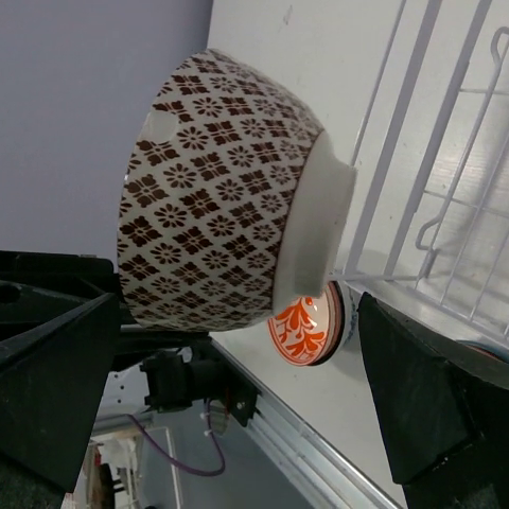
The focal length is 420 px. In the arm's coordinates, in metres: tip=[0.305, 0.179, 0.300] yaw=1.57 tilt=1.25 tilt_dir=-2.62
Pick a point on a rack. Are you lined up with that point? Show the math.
Rack: pixel (473, 233)
Where the gripper would land if it went straight down: (237, 304)
Error right in the image ≈ -0.070 m (measured in the arm's xy plane; from this camera angle, the point appears right of the landing spot)
Error up in the image ≈ 0.054 m
Image right, in the arm's axes = (cos(yaw), sin(yaw)) = (cos(1.57), sin(1.57)) = (0.001, 1.000)
Image up, in the arm's axes = (-sin(yaw), cos(yaw)) = (-1.000, 0.001)
Move = error right × image right + error up × image up = -0.070 × (0.001, 1.000) + 0.054 × (-1.000, 0.001) = (-0.054, -0.070) m
Goal = tip + move = (0.305, 0.179) + (-0.054, -0.070) = (0.251, 0.109) m
Length of the move = √((-0.054)² + (-0.070)²) = 0.088 m
Lined up (within 0.02 m)? 0.088 ≥ 0.02, so no
